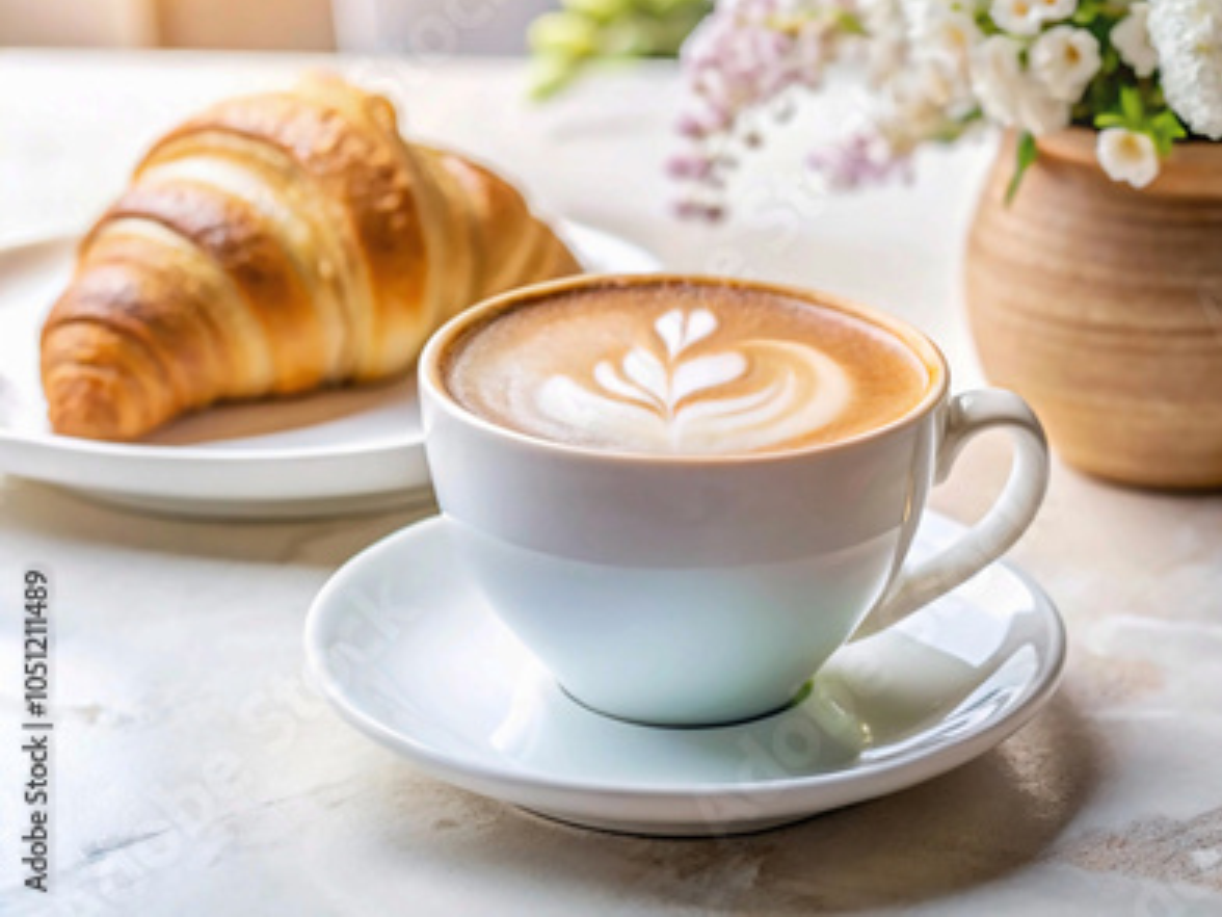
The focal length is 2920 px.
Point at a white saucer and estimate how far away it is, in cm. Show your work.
Pixel: (668, 771)
Endpoints: (319, 684), (1036, 709)
Span in the image = sqrt((1036 - 319)^2 + (709 - 684)^2) = 717 px
Physical span ≈ 14.2 cm
Depth = focal length * physical span / span in the image = 2920 * 14.2 / 717 = 57.8 cm
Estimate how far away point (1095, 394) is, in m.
0.706
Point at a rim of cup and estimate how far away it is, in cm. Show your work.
Pixel: (606, 453)
Endpoints: (419, 360), (949, 378)
Span in the image = sqrt((949 - 419)^2 + (378 - 360)^2) = 530 px
Physical span ≈ 10.6 cm
Depth = focal length * physical span / span in the image = 2920 * 10.6 / 530 = 58.4 cm
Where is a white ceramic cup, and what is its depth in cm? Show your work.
Pixel: (712, 538)
Endpoints: (462, 550), (1030, 519)
Span in the image = sqrt((1030 - 462)^2 + (550 - 519)^2) = 569 px
Physical span ≈ 10.8 cm
Depth = focal length * physical span / span in the image = 2920 * 10.8 / 569 = 55.4 cm
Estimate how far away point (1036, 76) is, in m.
0.674
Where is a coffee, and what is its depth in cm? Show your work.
Pixel: (684, 369)
Endpoints: (447, 363), (927, 375)
Span in the image = sqrt((927 - 447)^2 + (375 - 363)^2) = 480 px
Physical span ≈ 9.8 cm
Depth = focal length * physical span / span in the image = 2920 * 9.8 / 480 = 59.6 cm
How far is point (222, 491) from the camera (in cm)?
66.0
